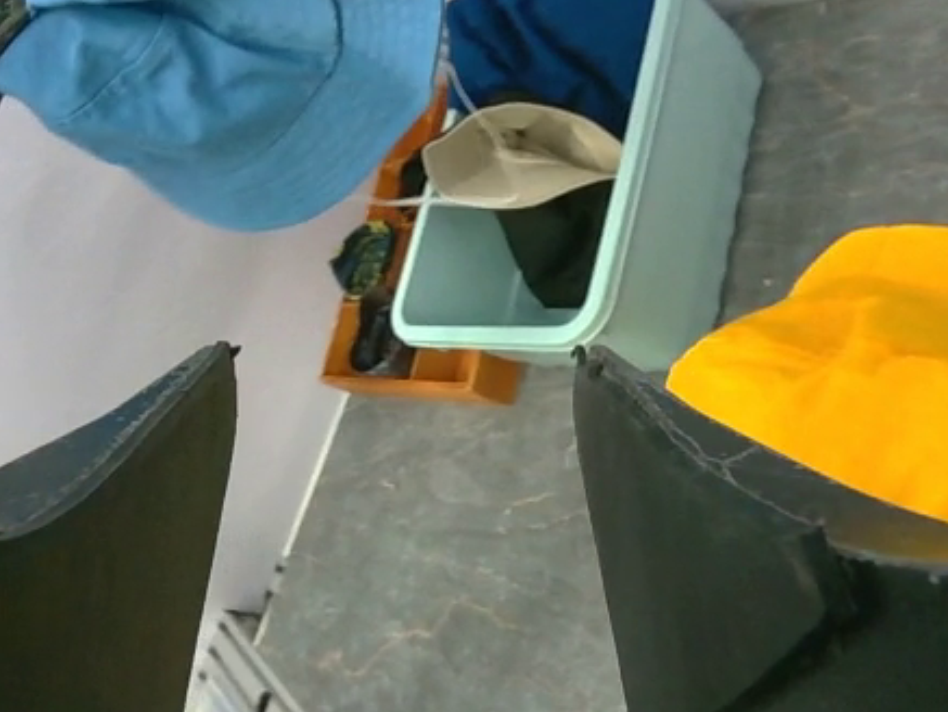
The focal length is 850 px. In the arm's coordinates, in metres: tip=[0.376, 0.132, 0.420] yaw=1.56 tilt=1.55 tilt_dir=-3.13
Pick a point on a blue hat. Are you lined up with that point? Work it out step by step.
Blue hat: at (231, 37)
Going straight down, the gripper lands: right of the image
Offset right in the image: about -0.129 m
Offset up in the image: about 0.233 m
Image right, in the arm's axes = (cos(yaw), sin(yaw)) = (cos(1.56), sin(1.56)) = (0.011, 1.000)
Image up, in the arm's axes = (-sin(yaw), cos(yaw)) = (-1.000, 0.011)
Move = offset right * image right + offset up * image up = -0.129 * (0.011, 1.000) + 0.233 * (-1.000, 0.011) = (-0.234, -0.126) m
Goal = tip + move = (0.376, 0.132) + (-0.234, -0.126) = (0.142, 0.006) m
Length of the move = sqrt((-0.234)^2 + (-0.126)^2) = 0.266 m
Lined up (within 0.02 m)? 0.266 >= 0.02, so no
